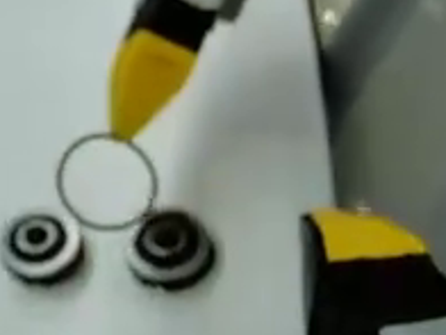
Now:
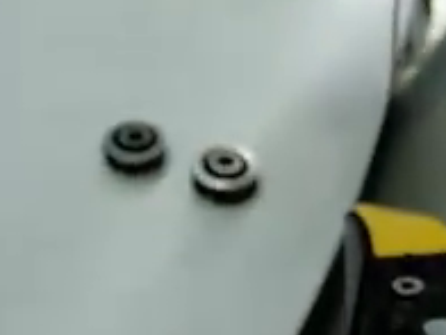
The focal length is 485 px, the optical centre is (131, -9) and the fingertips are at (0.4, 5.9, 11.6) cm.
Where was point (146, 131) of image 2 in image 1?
[48, 224]
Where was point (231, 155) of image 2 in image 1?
[169, 227]
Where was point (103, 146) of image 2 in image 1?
[3, 259]
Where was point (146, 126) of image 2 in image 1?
[45, 218]
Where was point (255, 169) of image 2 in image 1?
[206, 236]
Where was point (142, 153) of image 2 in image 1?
[54, 259]
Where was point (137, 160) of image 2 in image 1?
[51, 269]
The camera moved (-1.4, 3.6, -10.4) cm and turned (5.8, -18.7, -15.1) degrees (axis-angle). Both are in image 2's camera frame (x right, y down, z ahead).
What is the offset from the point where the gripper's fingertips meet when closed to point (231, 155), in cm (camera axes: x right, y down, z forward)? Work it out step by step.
In image 1: (169, 227)
Lens distortion: large, but it has little effect on this depth
With the camera's turn undone = (169, 227) rotated by (-5.8, 18.7, 15.1) degrees = (263, 333)
Parallax in y = 333 - 155 = 178 px
Pixels from centre = 333 - (-9) = 342 px
Depth = (focal length · move down - pixels from centre · move ahead) / parallax = (485 · 3.6 - 342 · (-10.4)) / 178 = (1746 - (-3556.8)) / 178 = 5302.8 / 178 = 29.8 cm
Right of the camera ≈ 6.5 cm
Down from the camera ≈ 10.6 cm
From the fingertips = (right, down, depth) - fingertips = (6.5, 10.6, 29.8) - (0.4, 5.9, 11.6) = (6.1, 4.7, 18.2) cm
Between the fingers? no
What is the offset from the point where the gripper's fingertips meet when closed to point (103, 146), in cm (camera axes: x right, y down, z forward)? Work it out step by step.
In image 1: (3, 259)
Lens distortion: too large to triangulate
Depth ≈ 30.8 cm
Right of the camera ≈ -1.8 cm
Down from the camera ≈ 10.2 cm
From the fingertips = (right, down, depth) - fingertips = (-1.8, 10.2, 30.8) - (0.4, 5.9, 11.6) = (-2.2, 4.3, 19.2) cm
Between the fingers? no
